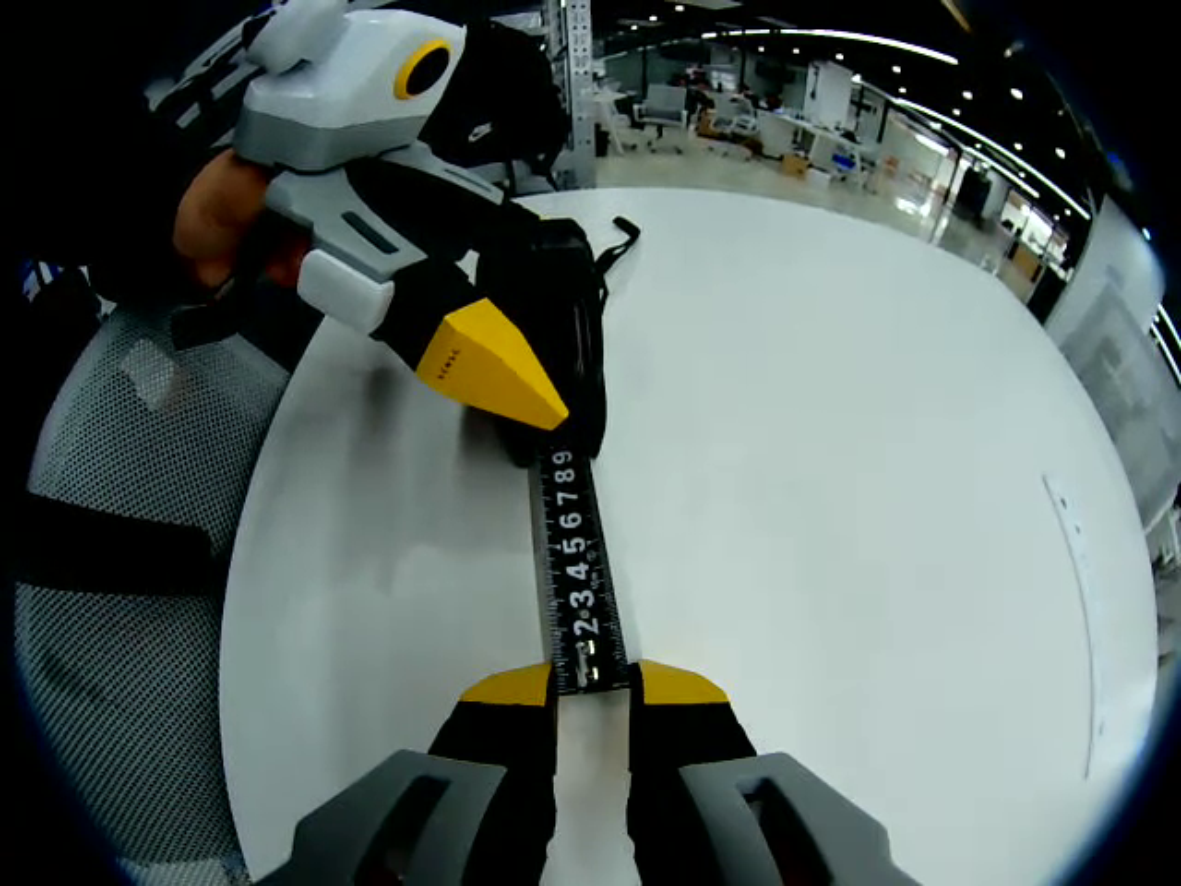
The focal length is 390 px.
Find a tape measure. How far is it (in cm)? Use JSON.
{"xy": [587, 656], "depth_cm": 10.8}
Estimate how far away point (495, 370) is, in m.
0.114
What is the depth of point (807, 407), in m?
0.180
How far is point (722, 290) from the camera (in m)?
0.231
